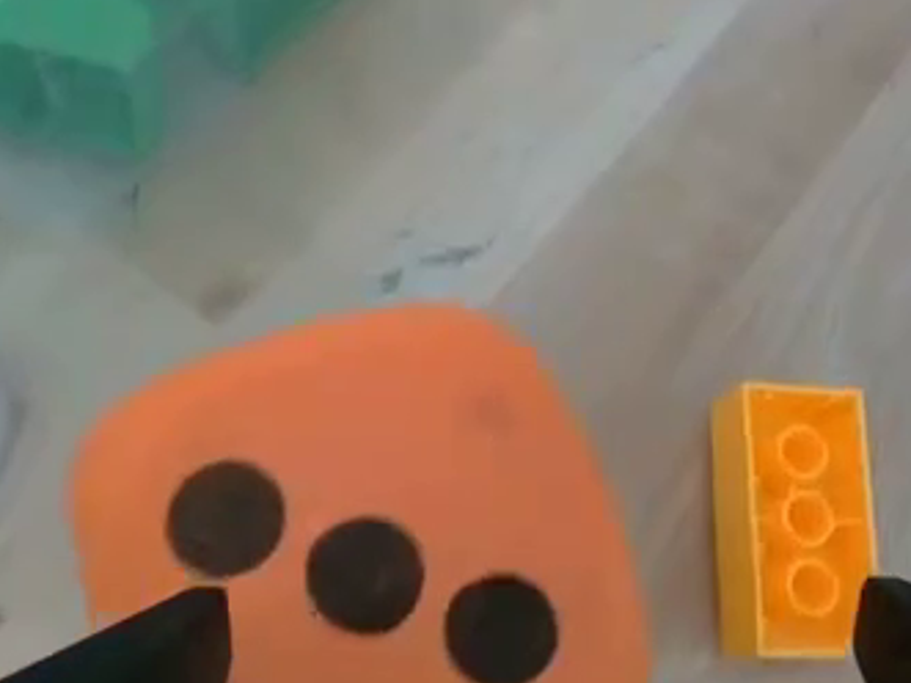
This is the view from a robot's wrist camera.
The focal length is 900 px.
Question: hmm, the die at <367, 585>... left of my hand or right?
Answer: left

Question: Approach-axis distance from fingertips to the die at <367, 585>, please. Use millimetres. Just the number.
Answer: 17

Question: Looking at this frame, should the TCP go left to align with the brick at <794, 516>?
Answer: no

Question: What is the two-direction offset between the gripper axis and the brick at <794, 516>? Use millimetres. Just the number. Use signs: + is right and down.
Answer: [70, 31]

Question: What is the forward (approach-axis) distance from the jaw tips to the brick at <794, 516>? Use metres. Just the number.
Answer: 0.098

